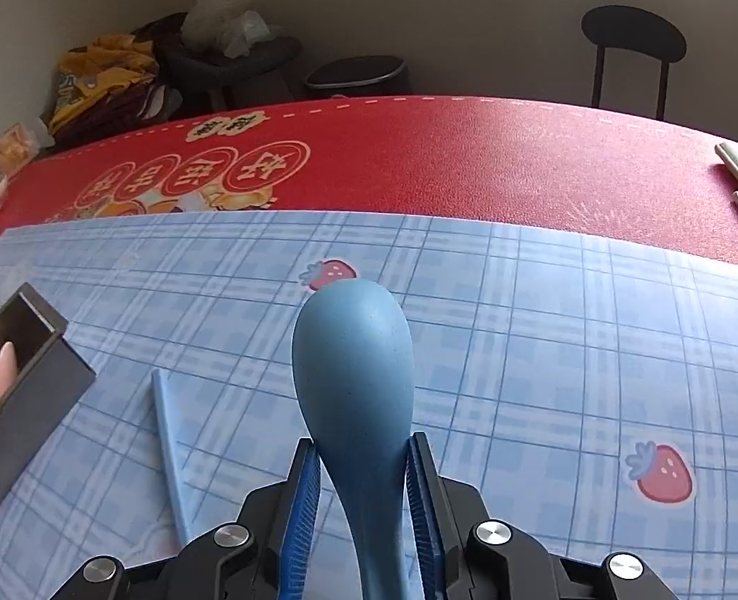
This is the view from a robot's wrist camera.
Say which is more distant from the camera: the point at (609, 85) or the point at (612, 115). point at (609, 85)
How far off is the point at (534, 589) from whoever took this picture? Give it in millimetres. 57
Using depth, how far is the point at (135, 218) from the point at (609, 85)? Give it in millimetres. 1024
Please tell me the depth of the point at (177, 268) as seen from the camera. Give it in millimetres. 260
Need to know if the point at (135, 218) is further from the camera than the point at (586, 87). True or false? false
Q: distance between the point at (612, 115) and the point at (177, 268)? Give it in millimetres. 382
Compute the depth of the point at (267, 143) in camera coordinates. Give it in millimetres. 373
